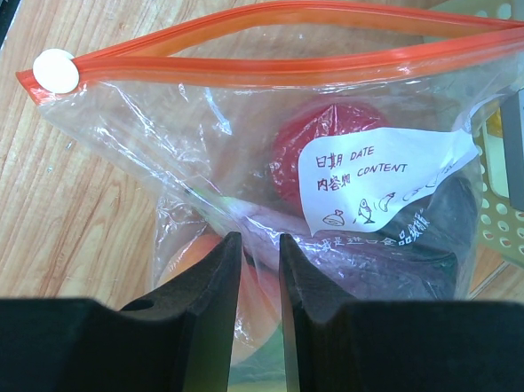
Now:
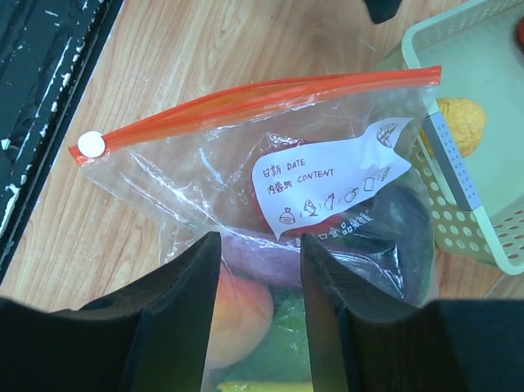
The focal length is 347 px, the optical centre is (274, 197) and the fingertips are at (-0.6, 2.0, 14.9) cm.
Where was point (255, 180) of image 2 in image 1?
[302, 168]
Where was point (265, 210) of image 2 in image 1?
[308, 208]
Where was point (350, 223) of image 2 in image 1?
[409, 233]
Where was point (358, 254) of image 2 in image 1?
[406, 265]
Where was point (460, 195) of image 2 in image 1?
[519, 192]
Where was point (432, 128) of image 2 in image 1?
[516, 105]
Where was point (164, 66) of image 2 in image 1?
out of view
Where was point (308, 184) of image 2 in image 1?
[369, 178]
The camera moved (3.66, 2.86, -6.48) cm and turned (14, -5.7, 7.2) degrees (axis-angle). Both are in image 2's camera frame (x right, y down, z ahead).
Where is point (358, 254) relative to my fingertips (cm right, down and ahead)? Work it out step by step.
Same point in image 1: (406, 265)
Lens distortion: small
Without the rotation = (406, 265) rotated by (-14, 5.7, -7.2) degrees = (474, 343)
Disparity in x = 474 − 358 = 116 px
Pixels from centre = 474 − 274 = 200 px
Depth = (focal length × move right − pixels from centre × move ahead) ÷ disparity = (347 × 3.66 − 200 × (-6.48)) ÷ 116 = (1270.02 − (-1296)) ÷ 116 = 2566.02 ÷ 116 = 22.1 cm
Right of the camera = (x − centre x) × depth ÷ focal length = (358 − 274) × 22.1 ÷ 347 = 5.3 cm
Down from the camera = (y − centre y) × depth ÷ focal length = (254 − 197) × 22.1 ÷ 347 = 3.6 cm
From the fingertips = (right, down, depth) − fingertips = (5.3, 3.6, 22.1) − (-0.6, 2.0, 14.9) = (5.9, 1.6, 7.2) cm
Between the fingers? no
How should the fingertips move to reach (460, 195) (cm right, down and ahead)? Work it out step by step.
Same point in image 1: (519, 192)
Lens distortion: small
Without the rotation = (519, 192) rotated by (-14, 5.7, -7.2) degrees = (582, 245)
Disparity in x = 582 − 460 = 122 px
Pixels from centre = 582 − 274 = 308 px
Depth = (focal length × move right − pixels from centre × move ahead) ÷ disparity = (347 × 3.66 − 308 × (-6.48)) ÷ 122 = (1270.02 − (-1995.84)) ÷ 122 = 3265.86 ÷ 122 = 26.8 cm
Right of the camera = (x − centre x) × depth ÷ focal length = (460 − 274) × 26.8 ÷ 347 = 14.4 cm
Down from the camera = (y − centre y) × depth ÷ focal length = (195 − 197) × 26.8 ÷ 347 = -0.2 cm
From the fingertips = (right, down, depth) − fingertips = (14.4, -0.2, 26.8) − (-0.6, 2.0, 14.9) = (15.0, -2.2, 11.9) cm
Between the fingers? no
